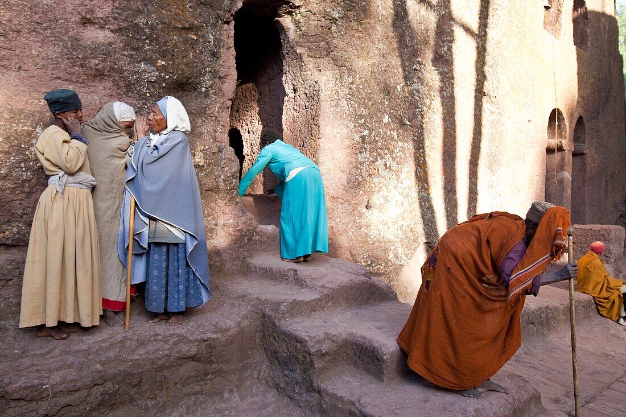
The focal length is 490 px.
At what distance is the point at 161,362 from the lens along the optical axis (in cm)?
299

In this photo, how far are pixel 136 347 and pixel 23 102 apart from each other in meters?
1.82

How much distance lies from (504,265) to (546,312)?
9.87ft

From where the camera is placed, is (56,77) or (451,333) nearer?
(451,333)

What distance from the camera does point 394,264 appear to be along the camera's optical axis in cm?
567

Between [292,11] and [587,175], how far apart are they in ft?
28.2

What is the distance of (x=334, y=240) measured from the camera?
513 centimetres

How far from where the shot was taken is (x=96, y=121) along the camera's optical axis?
3.25 meters

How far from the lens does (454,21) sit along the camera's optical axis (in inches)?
261

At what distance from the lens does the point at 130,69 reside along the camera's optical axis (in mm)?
3771

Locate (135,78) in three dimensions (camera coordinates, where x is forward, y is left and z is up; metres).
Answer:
(3.80, 1.37, 1.01)

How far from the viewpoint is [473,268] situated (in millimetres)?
2816

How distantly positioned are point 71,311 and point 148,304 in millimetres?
454

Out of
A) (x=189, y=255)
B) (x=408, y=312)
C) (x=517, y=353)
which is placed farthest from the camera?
(x=517, y=353)

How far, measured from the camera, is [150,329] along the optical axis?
3123 mm

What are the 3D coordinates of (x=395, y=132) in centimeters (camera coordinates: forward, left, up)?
(566, -95, 88)

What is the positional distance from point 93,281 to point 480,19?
21.1ft

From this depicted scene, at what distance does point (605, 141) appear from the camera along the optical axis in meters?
11.6

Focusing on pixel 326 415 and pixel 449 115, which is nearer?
pixel 326 415

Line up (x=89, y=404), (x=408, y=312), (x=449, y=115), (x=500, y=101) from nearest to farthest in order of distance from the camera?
(x=89, y=404), (x=408, y=312), (x=449, y=115), (x=500, y=101)

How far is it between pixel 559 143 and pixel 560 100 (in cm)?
84

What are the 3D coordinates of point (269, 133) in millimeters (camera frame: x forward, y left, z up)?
(6145, 546, 935)

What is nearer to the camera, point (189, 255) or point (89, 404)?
point (89, 404)
